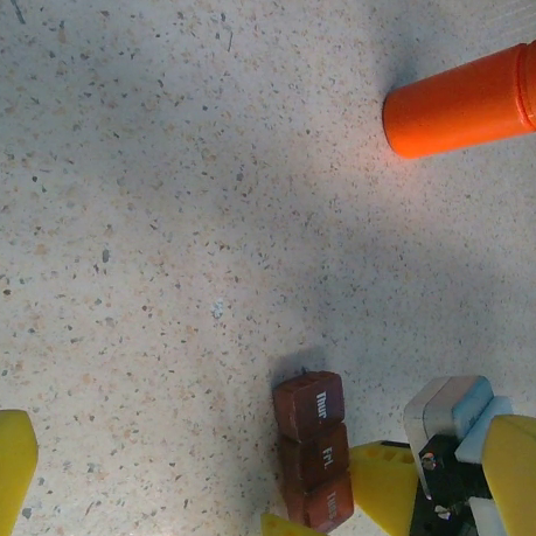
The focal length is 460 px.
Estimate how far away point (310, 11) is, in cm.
28.0
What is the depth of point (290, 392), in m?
0.239
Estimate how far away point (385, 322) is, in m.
0.323
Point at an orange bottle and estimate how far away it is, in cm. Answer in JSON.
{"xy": [524, 89], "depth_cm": 25.2}
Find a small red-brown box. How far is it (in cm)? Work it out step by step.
Pixel: (310, 402)
Edge pixels: (274, 411), (343, 401)
Size in pixels = sqrt((343 - 274)^2 + (411 - 401)^2) = 70 px
Actual size ≈ 4.0 cm
Distance = focal length * actual size / size in pixels = 460 * 4.0 / 70 = 26.3 cm
